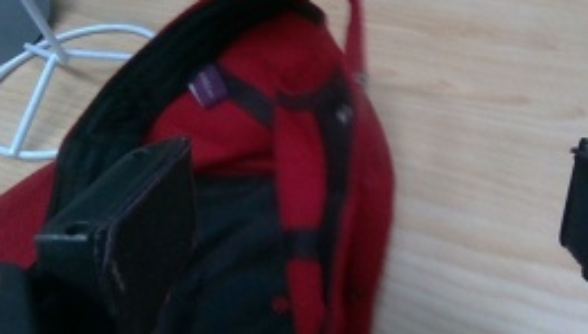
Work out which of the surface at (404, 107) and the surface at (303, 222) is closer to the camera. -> the surface at (303, 222)
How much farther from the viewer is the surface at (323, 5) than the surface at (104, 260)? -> 31.6 cm
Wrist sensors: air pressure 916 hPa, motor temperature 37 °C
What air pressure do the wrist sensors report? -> The air pressure is 916 hPa.
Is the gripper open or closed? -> The gripper is open.
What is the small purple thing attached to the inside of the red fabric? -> It is a small label or tag.
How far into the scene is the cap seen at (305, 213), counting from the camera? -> 23.4 cm
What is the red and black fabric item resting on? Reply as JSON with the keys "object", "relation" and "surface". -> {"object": "red and black fabric item", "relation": "on", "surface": "light wooden surface"}
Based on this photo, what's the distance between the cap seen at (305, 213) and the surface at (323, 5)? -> 21.3 cm
